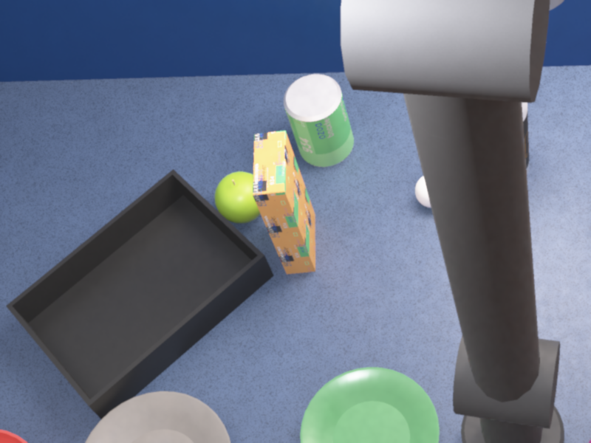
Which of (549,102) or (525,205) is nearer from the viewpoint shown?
(525,205)

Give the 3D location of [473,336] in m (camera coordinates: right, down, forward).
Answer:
(0.144, 0.093, 0.888)

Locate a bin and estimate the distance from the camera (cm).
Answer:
(140, 292), 140.2 cm

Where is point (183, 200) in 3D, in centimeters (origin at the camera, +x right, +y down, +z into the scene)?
(-14.9, -2.8, 146.3)

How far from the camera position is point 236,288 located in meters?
1.336

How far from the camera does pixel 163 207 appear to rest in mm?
1456

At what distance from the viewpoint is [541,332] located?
1269 mm

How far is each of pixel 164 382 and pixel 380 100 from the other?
0.477m

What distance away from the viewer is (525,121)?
1.288m

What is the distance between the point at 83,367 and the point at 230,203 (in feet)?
0.899

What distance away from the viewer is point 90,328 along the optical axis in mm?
1389

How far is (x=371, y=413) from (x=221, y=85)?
54.7cm

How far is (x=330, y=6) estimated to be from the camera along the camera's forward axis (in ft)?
4.631

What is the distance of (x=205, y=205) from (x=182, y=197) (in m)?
0.086

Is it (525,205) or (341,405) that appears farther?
(341,405)

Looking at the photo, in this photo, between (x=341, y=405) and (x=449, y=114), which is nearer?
(x=449, y=114)

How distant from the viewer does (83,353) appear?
54.04 inches

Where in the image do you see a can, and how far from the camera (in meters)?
[319, 119], 1.358 meters

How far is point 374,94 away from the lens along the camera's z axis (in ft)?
4.907
